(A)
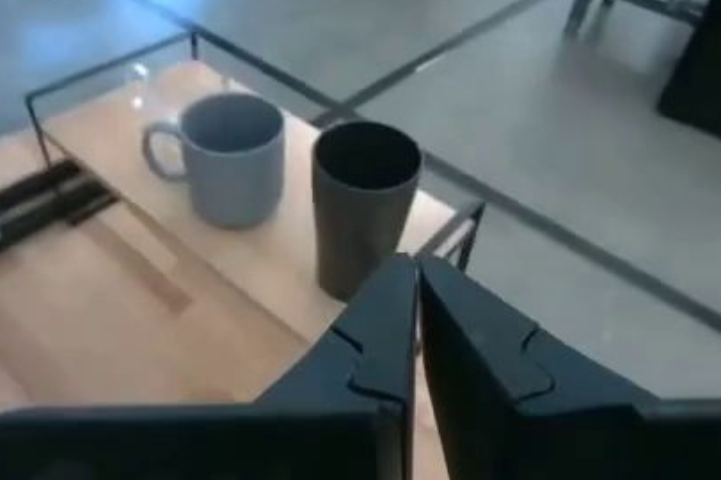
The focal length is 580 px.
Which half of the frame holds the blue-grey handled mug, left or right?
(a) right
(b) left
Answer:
(b)
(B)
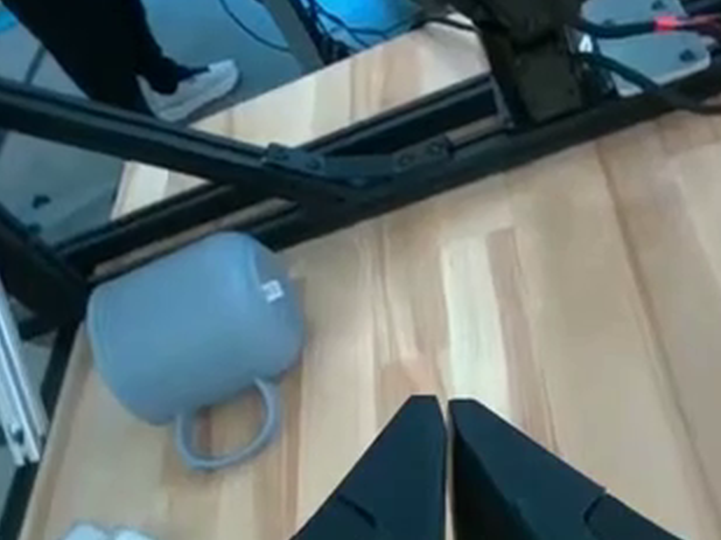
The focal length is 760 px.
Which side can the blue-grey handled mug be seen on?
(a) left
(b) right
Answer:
(a)
